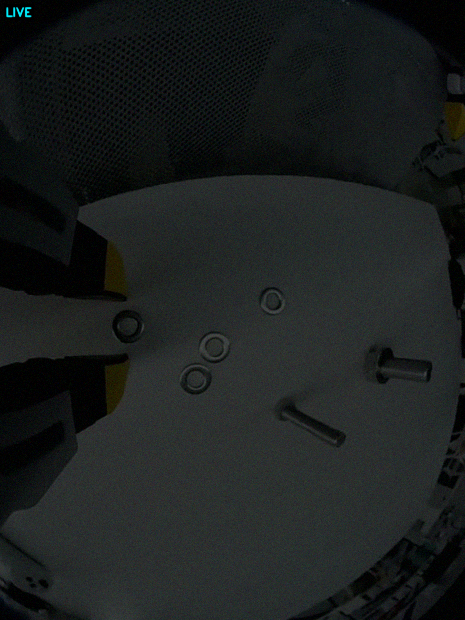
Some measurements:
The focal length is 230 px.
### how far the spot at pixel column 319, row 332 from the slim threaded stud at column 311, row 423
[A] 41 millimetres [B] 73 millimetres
B

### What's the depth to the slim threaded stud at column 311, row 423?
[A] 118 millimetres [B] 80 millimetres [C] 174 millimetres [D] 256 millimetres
A

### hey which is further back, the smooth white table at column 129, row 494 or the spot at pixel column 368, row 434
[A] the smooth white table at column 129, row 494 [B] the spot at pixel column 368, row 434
B

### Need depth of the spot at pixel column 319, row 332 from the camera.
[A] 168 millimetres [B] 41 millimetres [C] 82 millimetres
A

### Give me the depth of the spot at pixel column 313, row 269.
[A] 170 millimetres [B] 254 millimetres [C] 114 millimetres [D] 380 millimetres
A

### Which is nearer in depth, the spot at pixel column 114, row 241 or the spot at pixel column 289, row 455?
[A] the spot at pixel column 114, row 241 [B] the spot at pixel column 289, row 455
A

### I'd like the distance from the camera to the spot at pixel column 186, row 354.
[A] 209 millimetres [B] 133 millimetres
B

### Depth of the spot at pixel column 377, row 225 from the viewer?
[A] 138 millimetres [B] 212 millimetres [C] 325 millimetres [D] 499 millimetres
B

